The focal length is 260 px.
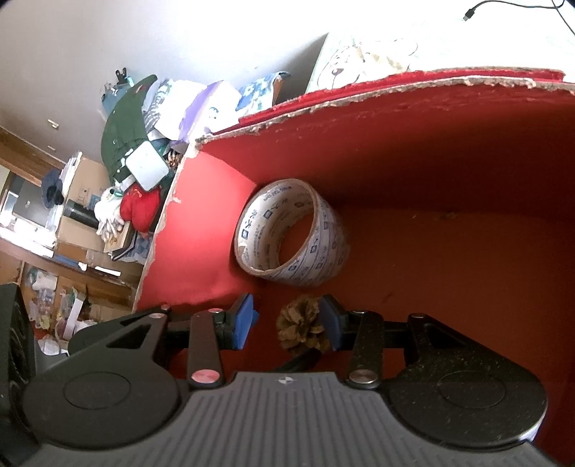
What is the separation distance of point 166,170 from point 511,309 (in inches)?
20.64

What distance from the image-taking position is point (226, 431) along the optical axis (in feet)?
0.125

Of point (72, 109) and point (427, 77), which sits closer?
point (427, 77)

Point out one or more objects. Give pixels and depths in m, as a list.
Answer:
- red plush (140,208): 0.508 m
- cone (304,327): 0.182 m
- tape (291,234): 0.273 m

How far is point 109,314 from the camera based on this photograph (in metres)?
1.806

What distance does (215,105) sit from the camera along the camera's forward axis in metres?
0.463

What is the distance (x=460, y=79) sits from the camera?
3.04 inches

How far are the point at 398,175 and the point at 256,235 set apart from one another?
0.459 ft

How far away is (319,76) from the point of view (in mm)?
359

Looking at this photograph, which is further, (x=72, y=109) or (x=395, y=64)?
(x=72, y=109)

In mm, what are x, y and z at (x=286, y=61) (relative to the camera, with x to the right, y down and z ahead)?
(0, -389, 519)

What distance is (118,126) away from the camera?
19.40 inches

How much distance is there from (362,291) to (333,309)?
0.351 ft

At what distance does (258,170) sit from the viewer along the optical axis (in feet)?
0.715

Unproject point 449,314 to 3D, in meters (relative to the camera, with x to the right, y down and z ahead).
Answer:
(0.115, 0.057, 0.159)

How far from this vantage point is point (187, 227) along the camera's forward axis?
19.7cm

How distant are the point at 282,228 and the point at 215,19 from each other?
1.666ft

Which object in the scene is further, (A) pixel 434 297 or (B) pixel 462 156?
(A) pixel 434 297
